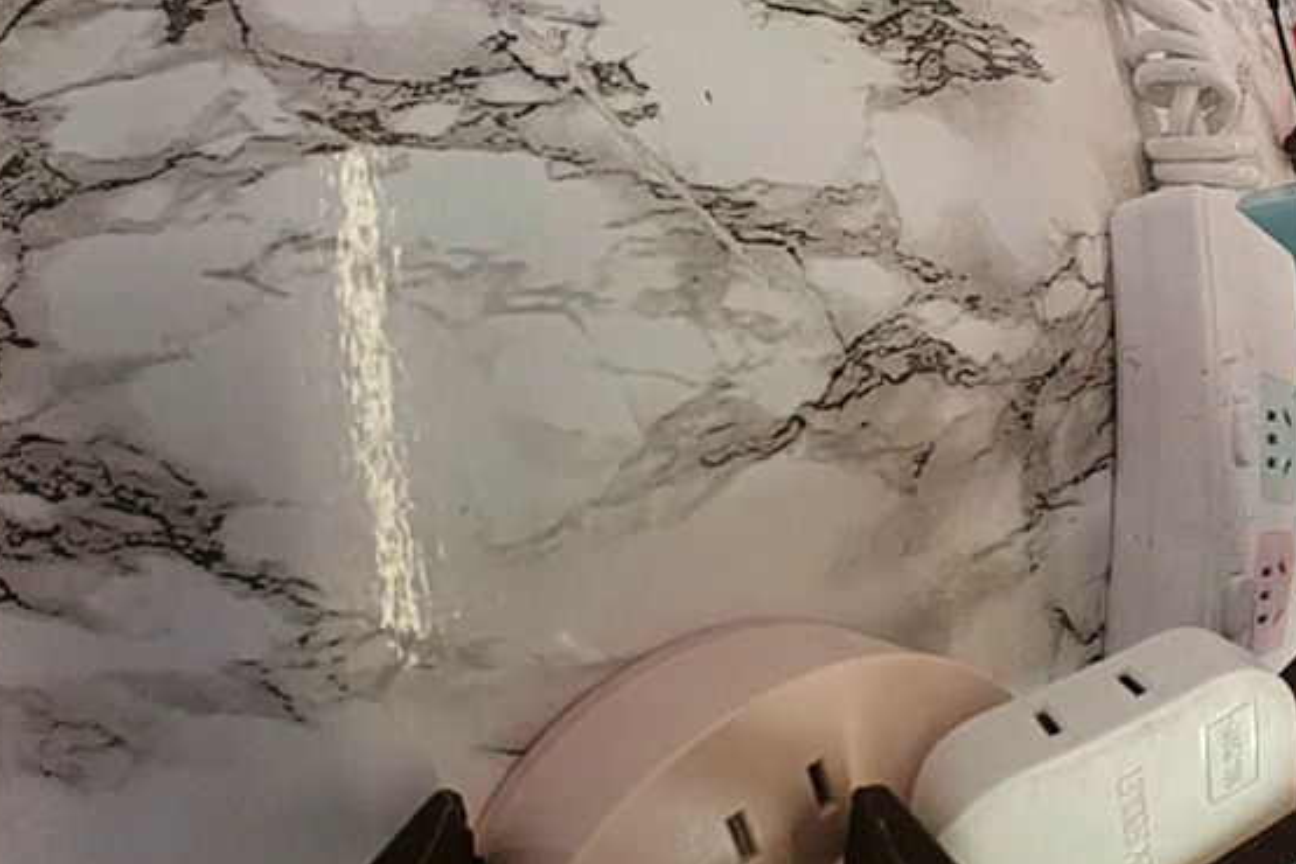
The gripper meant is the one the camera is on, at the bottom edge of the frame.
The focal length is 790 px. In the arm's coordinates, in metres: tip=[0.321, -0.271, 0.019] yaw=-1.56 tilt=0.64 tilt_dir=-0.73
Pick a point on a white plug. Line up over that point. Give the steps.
White plug: at (1105, 778)
Spot straight below the gripper: (660, 829)
Gap right in the picture ≈ 0.042 m
Gap up in the picture ≈ 0.009 m
Picture right, in the arm's axes = (cos(yaw), sin(yaw)) = (cos(-1.56), sin(-1.56)) = (0.011, -1.000)
Picture up, in the arm's axes = (-sin(yaw), cos(yaw)) = (1.000, 0.011)
Move = gap right * picture right + gap up * picture up = 0.042 * (0.011, -1.000) + 0.009 * (1.000, 0.011) = (0.009, -0.042) m
Target = tip + move = (0.321, -0.271) + (0.009, -0.042) = (0.330, -0.313) m
Distance to move = sqrt(0.009^2 + (-0.042)^2) = 0.043 m
Lined up before the move (within 0.02 m)? 0.043 >= 0.02, so no
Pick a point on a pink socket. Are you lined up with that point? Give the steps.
Pink socket: at (706, 802)
Spot straight below the gripper: (660, 829)
Gap right in the picture ≈ 0.001 m
Gap up in the picture ≈ 0.008 m
Picture right, in the arm's axes = (cos(yaw), sin(yaw)) = (cos(-1.56), sin(-1.56)) = (0.011, -1.000)
Picture up, in the arm's axes = (-sin(yaw), cos(yaw)) = (1.000, 0.011)
Move = gap right * picture right + gap up * picture up = 0.001 * (0.011, -1.000) + 0.008 * (1.000, 0.011) = (0.008, -0.001) m
Target = tip + move = (0.321, -0.271) + (0.008, -0.001) = (0.329, -0.272) m
Distance to move = sqrt(0.008^2 + (-0.001)^2) = 0.008 m
Lined up (within 0.02 m)? 0.008 < 0.02, so yes
